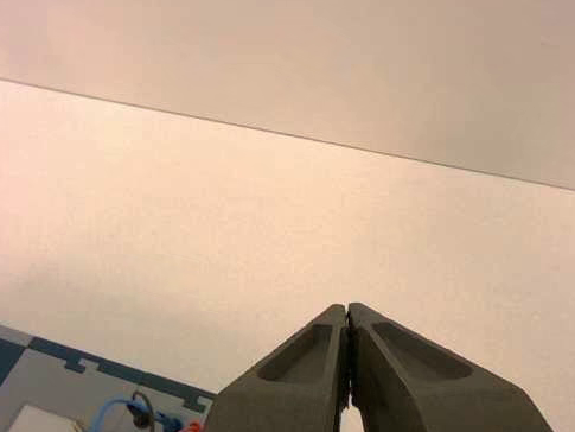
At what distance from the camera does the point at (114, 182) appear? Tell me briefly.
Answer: Around 0.625 m.
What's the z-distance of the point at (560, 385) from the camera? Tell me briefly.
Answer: Roughly 0.430 m.
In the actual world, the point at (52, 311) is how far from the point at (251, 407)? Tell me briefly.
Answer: About 0.502 m apart.
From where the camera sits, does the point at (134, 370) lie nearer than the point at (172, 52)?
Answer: yes
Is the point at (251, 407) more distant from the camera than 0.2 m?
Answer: no
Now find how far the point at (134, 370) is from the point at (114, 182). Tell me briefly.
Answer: Somewhere around 0.304 m.
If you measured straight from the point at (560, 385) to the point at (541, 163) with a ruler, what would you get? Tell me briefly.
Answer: Roughly 0.250 m in a straight line.
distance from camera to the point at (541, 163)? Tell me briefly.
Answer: Roughly 0.556 m from the viewpoint.
